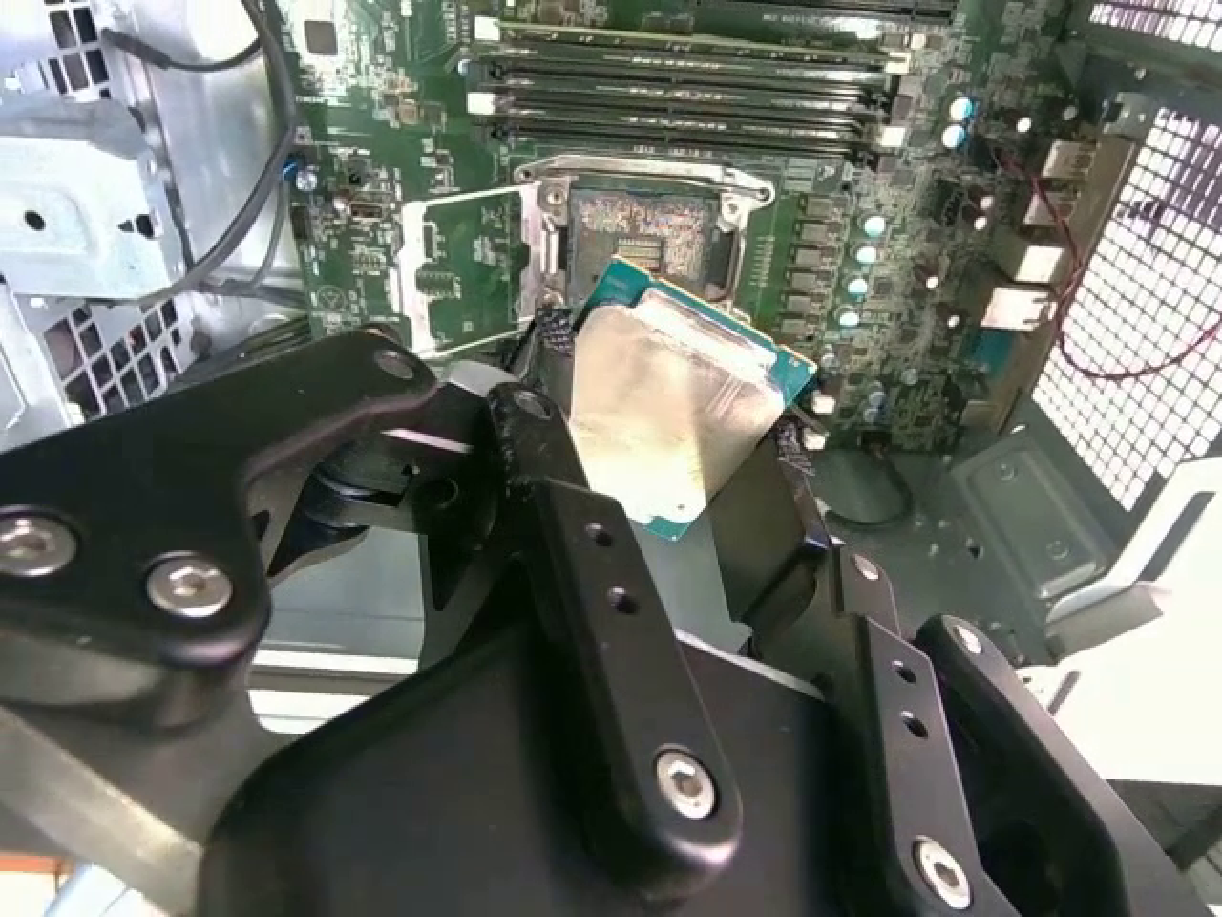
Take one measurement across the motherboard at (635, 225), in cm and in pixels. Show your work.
True size: about 29.7 cm
Endpoints: (293, 225), (1047, 225)
Apparent size = 1047 - 293 = 754 px
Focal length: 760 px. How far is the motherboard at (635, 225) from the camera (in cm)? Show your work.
Depth = focal length * true size / apparent size = 760 * 29.7 / 754 = 29.9 cm
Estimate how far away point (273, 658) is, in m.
0.241
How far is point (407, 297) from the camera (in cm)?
27.9
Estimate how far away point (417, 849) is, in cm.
5.5
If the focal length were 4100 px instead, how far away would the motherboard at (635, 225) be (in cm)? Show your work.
Depth = focal length * true size / apparent size = 4100 * 29.7 / 754 = 161.5 cm
